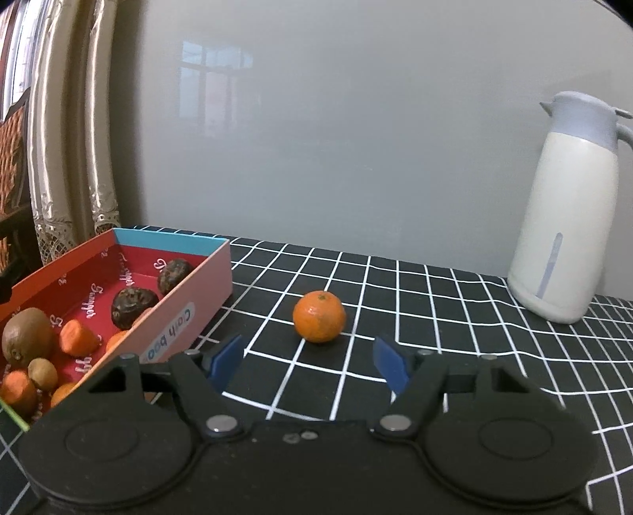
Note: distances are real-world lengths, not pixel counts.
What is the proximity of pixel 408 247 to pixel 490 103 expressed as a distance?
0.796ft

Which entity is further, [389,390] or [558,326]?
[558,326]

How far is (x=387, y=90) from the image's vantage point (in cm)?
33.2

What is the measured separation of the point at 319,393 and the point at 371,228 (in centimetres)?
27.9

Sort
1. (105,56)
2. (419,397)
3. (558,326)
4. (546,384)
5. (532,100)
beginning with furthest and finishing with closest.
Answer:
1. (105,56)
2. (532,100)
3. (558,326)
4. (546,384)
5. (419,397)

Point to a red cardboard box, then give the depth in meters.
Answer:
(206, 277), 0.231 meters

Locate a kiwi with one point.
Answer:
(28, 337)

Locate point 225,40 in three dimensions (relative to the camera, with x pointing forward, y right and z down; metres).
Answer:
(0.352, -0.134, -0.362)

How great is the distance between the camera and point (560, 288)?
235 millimetres

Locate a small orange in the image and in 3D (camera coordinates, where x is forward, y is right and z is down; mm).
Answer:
(319, 321), at (218, 7, 40)

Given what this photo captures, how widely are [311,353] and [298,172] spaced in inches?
11.02

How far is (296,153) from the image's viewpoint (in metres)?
0.403

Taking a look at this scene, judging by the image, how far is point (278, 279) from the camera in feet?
1.072

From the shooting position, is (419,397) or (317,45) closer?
(419,397)

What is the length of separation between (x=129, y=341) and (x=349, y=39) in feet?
1.388

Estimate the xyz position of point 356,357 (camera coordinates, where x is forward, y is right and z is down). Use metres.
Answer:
(0.219, 0.036, 0.069)

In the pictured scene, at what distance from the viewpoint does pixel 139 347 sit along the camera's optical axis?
0.149 metres

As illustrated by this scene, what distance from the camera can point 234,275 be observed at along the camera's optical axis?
327mm

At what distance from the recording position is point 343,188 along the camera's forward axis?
1.325 ft

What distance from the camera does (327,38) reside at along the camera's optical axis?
0.320m
